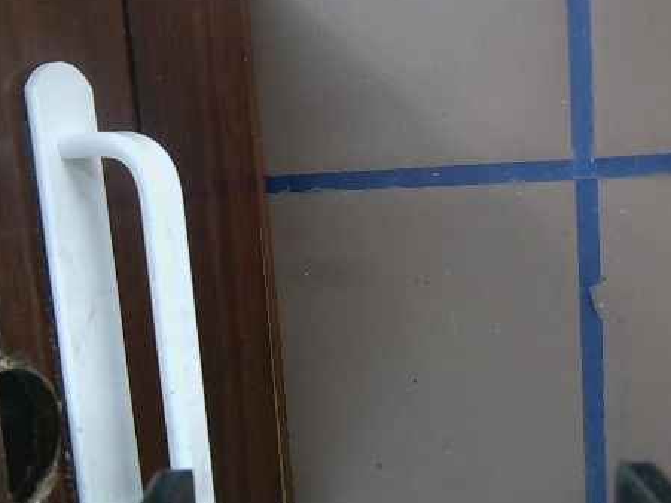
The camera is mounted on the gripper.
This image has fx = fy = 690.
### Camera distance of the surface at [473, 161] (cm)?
That's 33.1 cm.

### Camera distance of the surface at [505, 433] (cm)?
That's 34.8 cm.

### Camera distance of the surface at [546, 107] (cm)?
That's 31.7 cm.

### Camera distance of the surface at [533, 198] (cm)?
That's 32.6 cm.

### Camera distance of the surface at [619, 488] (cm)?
That's 14.6 cm.

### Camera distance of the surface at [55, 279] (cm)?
That's 19.9 cm.

